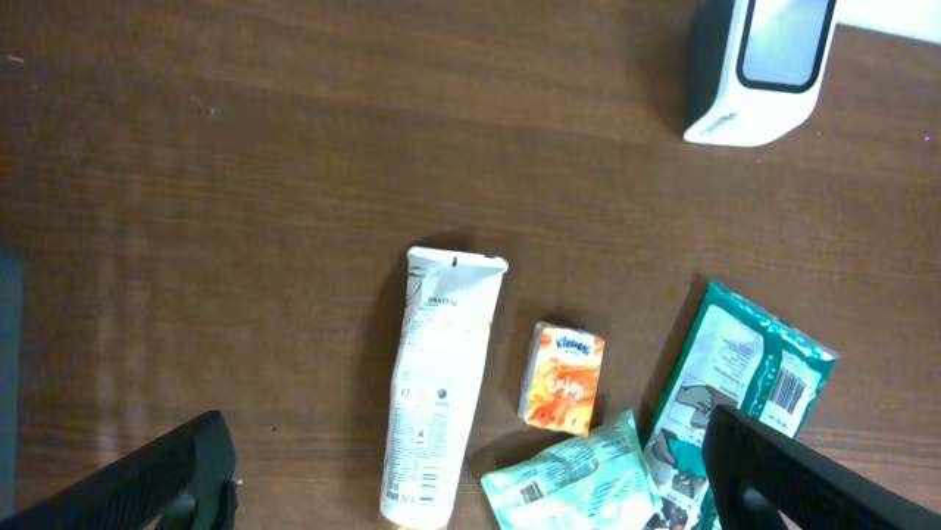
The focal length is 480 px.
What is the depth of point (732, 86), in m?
0.358
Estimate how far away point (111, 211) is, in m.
0.329
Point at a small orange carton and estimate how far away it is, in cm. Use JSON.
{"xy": [566, 351], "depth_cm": 35.8}
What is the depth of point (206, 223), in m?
0.341
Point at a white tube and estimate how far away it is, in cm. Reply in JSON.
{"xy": [456, 278], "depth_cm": 34.5}
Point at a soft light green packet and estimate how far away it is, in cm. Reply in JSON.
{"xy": [580, 486], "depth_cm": 34.5}
